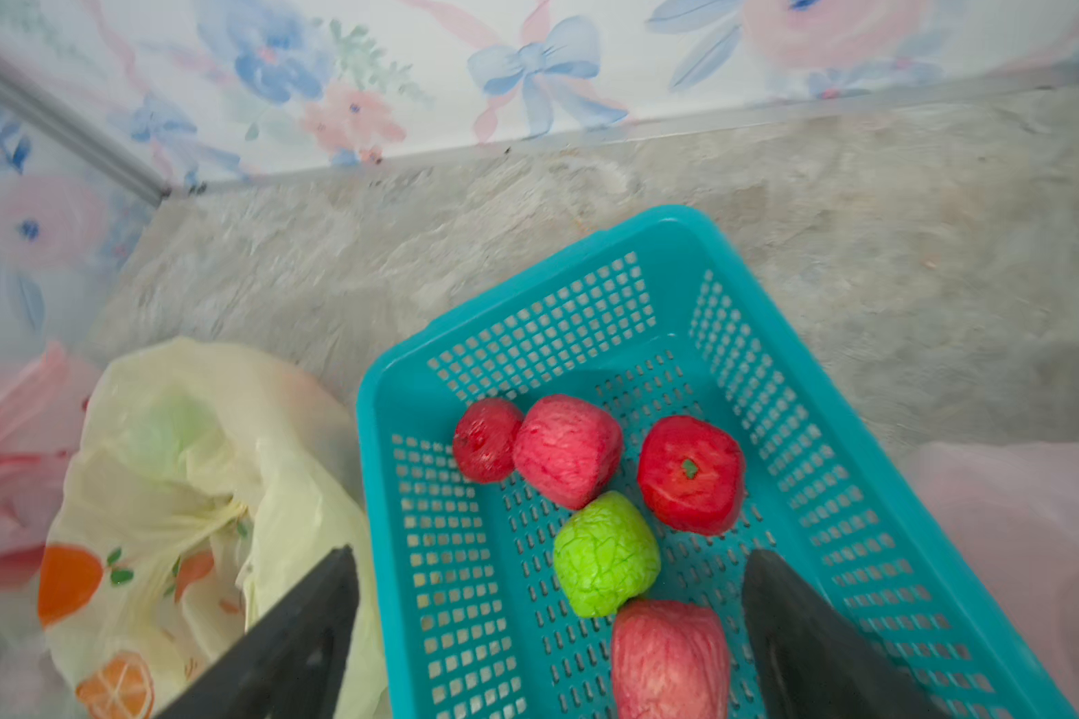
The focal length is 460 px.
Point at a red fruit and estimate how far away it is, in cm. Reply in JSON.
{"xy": [569, 438], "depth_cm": 31.2}
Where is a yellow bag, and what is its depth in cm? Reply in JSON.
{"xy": [202, 512], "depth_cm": 40.0}
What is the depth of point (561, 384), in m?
0.397
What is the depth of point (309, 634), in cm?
7.7
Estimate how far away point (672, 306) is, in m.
0.364
